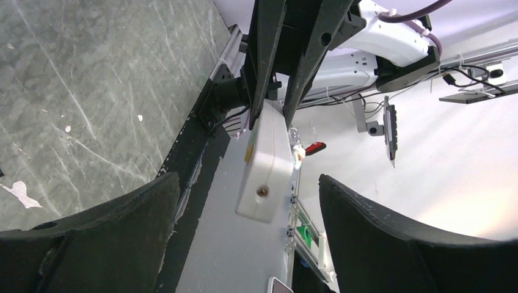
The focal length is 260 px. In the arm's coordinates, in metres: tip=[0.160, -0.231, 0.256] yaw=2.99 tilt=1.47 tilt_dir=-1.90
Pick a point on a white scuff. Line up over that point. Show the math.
White scuff: at (18, 190)
Where the gripper would land: (33, 220)
Gap right in the picture ≈ -0.021 m
Gap up in the picture ≈ 0.024 m
Picture right, in the arm's axes = (cos(yaw), sin(yaw)) = (cos(2.99), sin(2.99)) = (-0.989, 0.151)
Picture up, in the arm's axes = (-sin(yaw), cos(yaw)) = (-0.151, -0.989)
Move = gap right · picture right + gap up · picture up = -0.021 · (-0.989, 0.151) + 0.024 · (-0.151, -0.989) = (0.017, -0.027) m
New position = tip + move = (0.160, -0.231) + (0.017, -0.027) = (0.177, -0.258) m
Length of the move = √(0.017² + (-0.027)²) = 0.032 m
Already lined up (within 0.02 m)? 0.032 ≥ 0.02, so no
